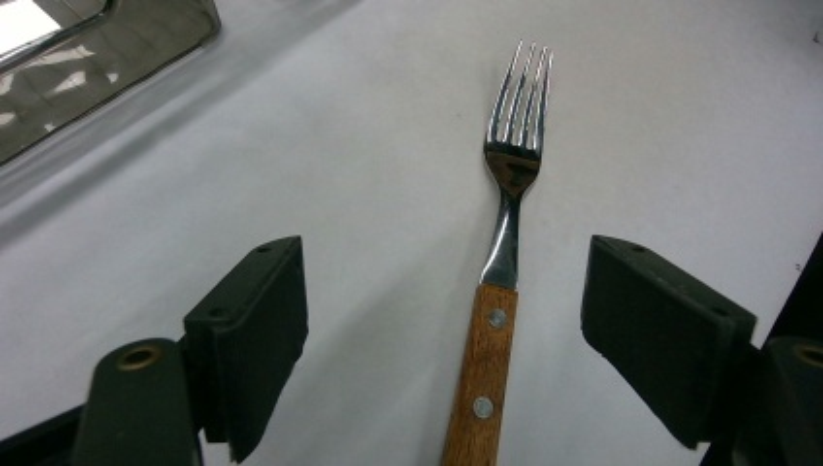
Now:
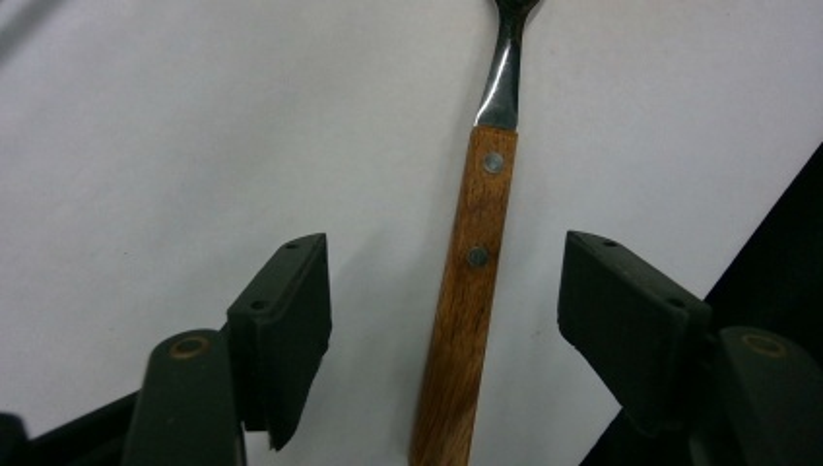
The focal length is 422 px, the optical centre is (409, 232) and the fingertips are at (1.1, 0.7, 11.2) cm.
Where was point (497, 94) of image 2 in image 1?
[499, 257]
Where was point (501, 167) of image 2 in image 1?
[504, 322]
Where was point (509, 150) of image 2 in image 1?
[511, 307]
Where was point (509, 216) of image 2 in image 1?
[511, 367]
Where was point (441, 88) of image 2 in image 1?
[450, 247]
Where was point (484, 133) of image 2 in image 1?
[488, 290]
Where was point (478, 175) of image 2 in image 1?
[483, 328]
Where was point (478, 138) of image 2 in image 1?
[483, 295]
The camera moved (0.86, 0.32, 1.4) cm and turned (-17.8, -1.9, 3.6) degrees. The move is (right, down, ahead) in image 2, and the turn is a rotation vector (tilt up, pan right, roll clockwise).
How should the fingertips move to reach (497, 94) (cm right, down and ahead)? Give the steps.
Same point in image 1: (499, 257)
Lens distortion: small
Corrected for the turn = (499, 257) rotated by (17.8, 1.9, -3.6) degrees = (514, 117)
Parallax in y = 117 − 94 = 23 px
Pixels from centre = 117 − 232 = -115 px
Depth = (focal length × move down − pixels from centre × move ahead) / parallax = (422 × 0.32 − (-115) × 1.4) / 23 = (135.04 − (-161)) / 23 = 296.04 / 23 = 12.9 cm
Right of the camera = (x − centre x) × depth / focal length = (497 − 409) × 12.9 / 422 = 2.7 cm
Down from the camera = (y − centre y) × depth / focal length = (94 − 232) × 12.9 / 422 = -4.2 cm
Offset = (right, down, depth) − fingertips = (2.7, -4.2, 12.9) − (1.1, 0.7, 11.2) = (1.6, -4.9, 1.7) cm
Between the fingers? no
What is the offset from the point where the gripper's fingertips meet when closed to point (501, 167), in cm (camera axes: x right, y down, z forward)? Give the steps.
Same point in image 1: (504, 322)
Lens distortion: small
Corrected for the turn = (504, 322) rotated by (17.8, 1.9, -3.6) degrees = (519, 183)
Parallax in x = 519 − 501 = 18 px
Pixels from centre = 519 − 409 = 110 px
Depth = (focal length × move right − pixels from centre × move ahead) / parallax = (422 × 0.86 − 110 × 1.4) / 18 = (362.92 − 154) / 18 = 208.92 / 18 = 11.6 cm
Right of the camera = (x − centre x) × depth / focal length = (501 − 409) × 11.6 / 422 = 2.5 cm
Down from the camera = (y − centre y) × depth / focal length = (167 − 232) × 11.6 / 422 = -1.8 cm
Offset = (right, down, depth) − fingertips = (2.5, -1.8, 11.6) − (1.1, 0.7, 11.2) = (1.4, -2.5, 0.4) cm
Between the fingers? no
